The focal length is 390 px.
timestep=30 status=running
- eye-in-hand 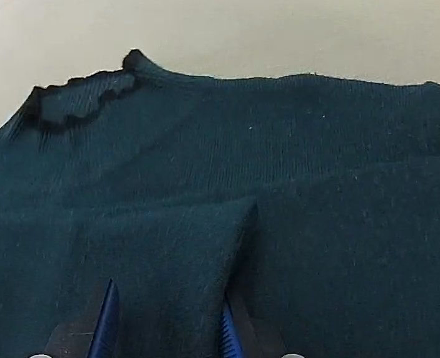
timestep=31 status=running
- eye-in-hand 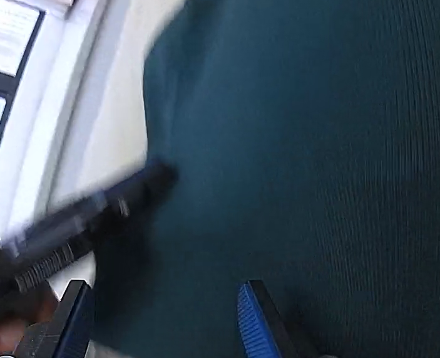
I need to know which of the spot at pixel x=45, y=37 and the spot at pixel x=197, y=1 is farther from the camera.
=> The spot at pixel x=45, y=37
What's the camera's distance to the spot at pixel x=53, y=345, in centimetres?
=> 7.8 centimetres
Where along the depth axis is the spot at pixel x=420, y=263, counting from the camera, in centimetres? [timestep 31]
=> 9.9 centimetres
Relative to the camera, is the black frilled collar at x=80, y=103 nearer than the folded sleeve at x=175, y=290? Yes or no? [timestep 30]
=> No
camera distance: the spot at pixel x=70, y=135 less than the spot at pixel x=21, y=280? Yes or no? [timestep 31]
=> No
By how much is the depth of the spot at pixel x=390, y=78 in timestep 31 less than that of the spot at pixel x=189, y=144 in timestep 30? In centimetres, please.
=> 4.6 centimetres
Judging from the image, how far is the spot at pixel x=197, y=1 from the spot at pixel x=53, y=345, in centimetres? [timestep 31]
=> 26.0 centimetres
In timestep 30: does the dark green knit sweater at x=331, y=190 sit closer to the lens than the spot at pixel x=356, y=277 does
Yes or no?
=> No
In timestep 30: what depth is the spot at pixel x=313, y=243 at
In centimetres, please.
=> 12.2 centimetres
